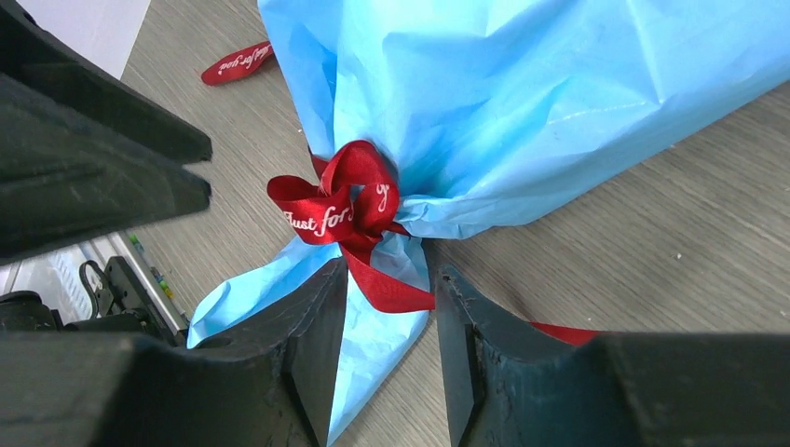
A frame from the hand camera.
> How far forward is the dark red ribbon at x=330, y=218, measured from the fingertips along where the gripper points (inches)? Return JSON.
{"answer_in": 1.7}
> Which way to the dark red ribbon at x=330, y=218 from the tool tip, left or right? Return JSON.
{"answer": "left"}
